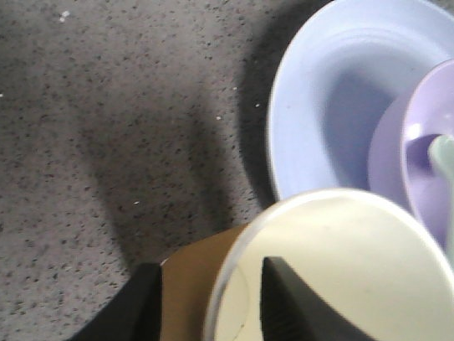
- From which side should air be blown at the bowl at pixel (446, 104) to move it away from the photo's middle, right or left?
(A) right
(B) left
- (B)
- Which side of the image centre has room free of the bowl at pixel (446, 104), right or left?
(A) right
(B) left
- (B)
